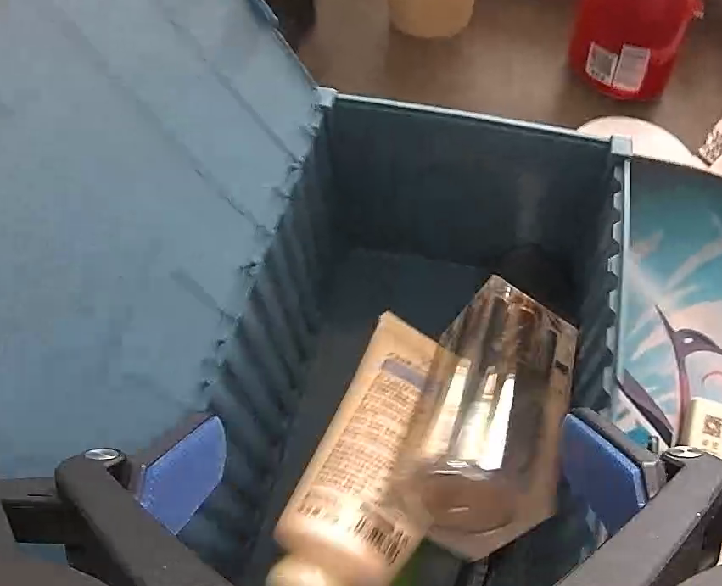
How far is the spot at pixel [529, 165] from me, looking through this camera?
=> It's about 21.3 cm away.
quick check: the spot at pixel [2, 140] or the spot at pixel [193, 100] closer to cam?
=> The spot at pixel [2, 140], it seems.
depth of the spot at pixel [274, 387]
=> It's 22.2 cm away.
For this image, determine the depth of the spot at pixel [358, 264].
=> Looks like 28.4 cm.
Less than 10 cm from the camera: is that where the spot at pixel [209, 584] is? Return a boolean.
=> true
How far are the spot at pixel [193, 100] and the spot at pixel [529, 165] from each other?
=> It's about 11.5 cm.
